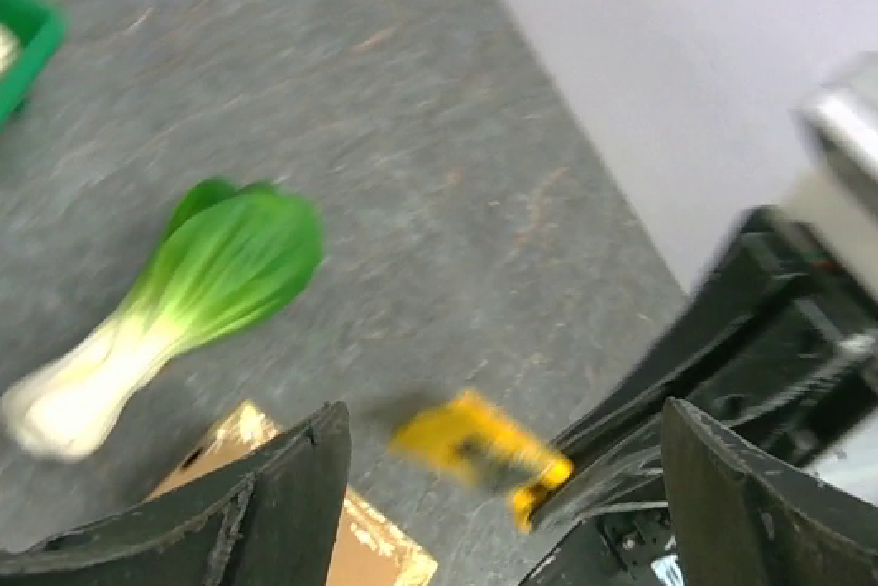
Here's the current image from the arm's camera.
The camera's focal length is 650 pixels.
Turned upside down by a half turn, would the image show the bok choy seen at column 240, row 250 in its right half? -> yes
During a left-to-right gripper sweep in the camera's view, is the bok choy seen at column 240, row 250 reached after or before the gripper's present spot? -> before
